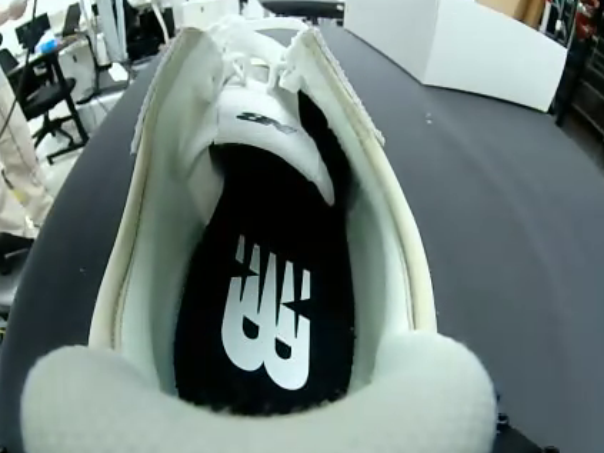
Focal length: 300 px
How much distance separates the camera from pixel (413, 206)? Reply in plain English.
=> I'd say 7.6 inches.
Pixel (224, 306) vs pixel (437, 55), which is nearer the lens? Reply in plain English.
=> Pixel (224, 306) is closer.
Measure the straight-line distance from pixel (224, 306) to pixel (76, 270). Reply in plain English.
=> Close to 4.8 inches.
